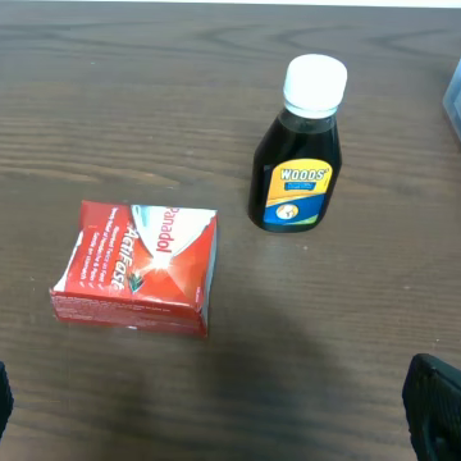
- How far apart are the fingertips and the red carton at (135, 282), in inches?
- approx. 5.0 in
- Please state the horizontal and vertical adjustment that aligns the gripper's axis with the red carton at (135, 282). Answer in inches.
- 1.3 in left, 1.9 in down
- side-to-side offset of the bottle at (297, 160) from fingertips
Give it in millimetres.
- 57 mm right
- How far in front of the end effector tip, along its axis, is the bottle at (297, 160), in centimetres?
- approx. 15.8 cm
